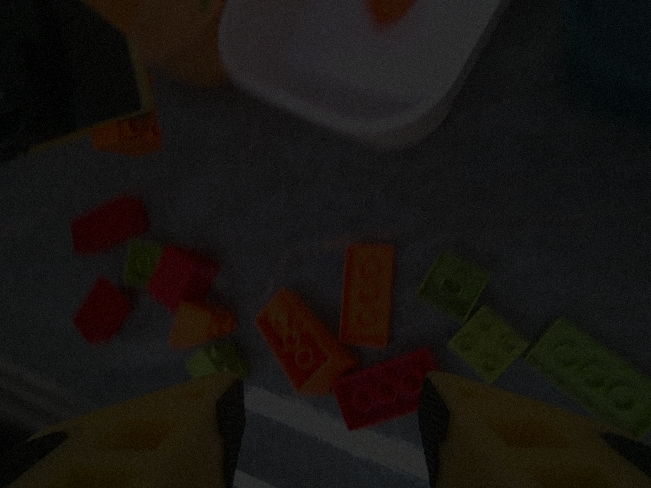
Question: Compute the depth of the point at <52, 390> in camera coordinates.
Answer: Approx. 35.6 cm.

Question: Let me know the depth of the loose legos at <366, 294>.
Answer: Approx. 26.1 cm.

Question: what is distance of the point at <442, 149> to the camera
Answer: Approx. 26.5 cm.

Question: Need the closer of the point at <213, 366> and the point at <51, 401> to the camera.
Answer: The point at <213, 366>.

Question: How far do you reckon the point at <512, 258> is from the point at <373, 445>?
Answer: Approx. 14.8 cm.

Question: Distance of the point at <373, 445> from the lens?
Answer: Approx. 25.6 cm.

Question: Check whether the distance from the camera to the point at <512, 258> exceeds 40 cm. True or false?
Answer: False.

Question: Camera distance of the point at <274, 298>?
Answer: Approx. 27.3 cm.

